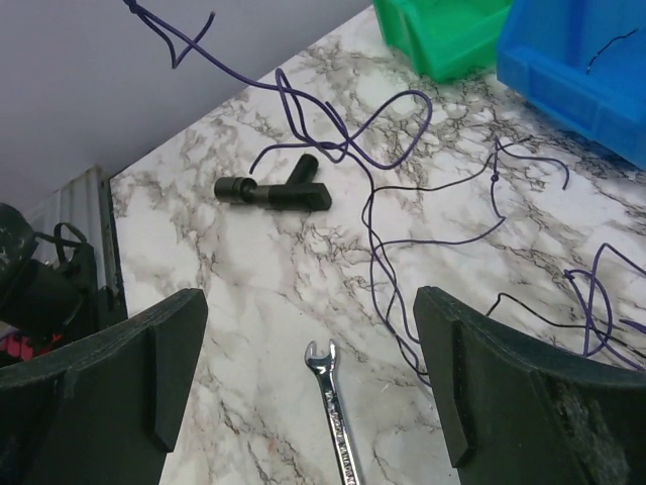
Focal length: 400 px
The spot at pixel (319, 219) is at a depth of 363 mm.
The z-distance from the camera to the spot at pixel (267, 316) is 319 mm.
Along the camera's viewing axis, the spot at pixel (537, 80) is 299 mm out.
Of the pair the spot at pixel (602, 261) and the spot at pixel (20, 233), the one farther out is the spot at pixel (20, 233).
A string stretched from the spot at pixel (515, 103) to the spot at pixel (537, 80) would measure 59 mm.
